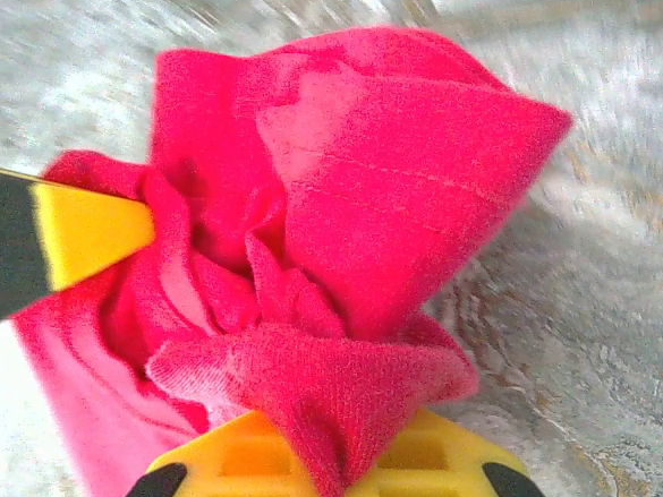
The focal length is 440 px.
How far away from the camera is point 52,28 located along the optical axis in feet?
1.253

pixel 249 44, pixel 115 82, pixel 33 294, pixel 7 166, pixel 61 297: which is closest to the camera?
pixel 33 294

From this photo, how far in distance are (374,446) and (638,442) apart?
0.141 metres

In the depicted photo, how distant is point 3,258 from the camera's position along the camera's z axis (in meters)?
0.137

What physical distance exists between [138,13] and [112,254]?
250 millimetres

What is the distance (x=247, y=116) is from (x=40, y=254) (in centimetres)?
8.5

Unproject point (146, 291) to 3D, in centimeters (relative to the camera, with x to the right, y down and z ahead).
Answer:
(-6.9, 1.6, 16.3)

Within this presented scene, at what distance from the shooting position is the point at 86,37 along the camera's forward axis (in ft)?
1.161

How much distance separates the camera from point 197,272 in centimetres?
15.6

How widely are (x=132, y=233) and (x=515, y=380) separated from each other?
159 mm

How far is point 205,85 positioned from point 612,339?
0.179 metres

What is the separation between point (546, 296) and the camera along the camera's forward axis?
174 millimetres

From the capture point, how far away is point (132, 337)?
16.4cm

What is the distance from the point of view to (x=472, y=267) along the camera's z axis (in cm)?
18.9

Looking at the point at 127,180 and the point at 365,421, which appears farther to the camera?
the point at 127,180

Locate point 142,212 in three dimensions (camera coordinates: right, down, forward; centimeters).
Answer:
(-7.1, -1.4, 16.5)

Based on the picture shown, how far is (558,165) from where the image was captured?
17.5 centimetres

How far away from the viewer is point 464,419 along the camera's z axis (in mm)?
187

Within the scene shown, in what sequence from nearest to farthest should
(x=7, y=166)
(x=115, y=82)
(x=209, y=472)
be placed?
(x=209, y=472)
(x=115, y=82)
(x=7, y=166)

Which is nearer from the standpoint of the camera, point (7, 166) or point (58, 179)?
point (58, 179)

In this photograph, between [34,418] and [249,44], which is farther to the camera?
[34,418]

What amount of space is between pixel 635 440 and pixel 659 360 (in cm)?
3.0

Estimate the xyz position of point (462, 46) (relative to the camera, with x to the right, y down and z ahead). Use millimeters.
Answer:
(59, -91, 198)
